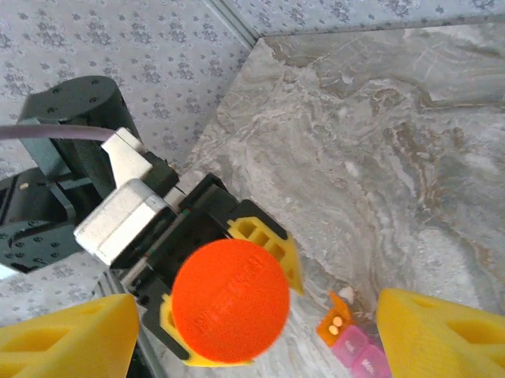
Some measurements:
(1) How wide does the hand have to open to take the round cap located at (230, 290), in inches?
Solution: 1.9 in
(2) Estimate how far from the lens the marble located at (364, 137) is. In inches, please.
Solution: 18.3 in
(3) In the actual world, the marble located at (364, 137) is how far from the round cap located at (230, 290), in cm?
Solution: 40.1 cm
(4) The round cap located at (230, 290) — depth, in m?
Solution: 0.127 m
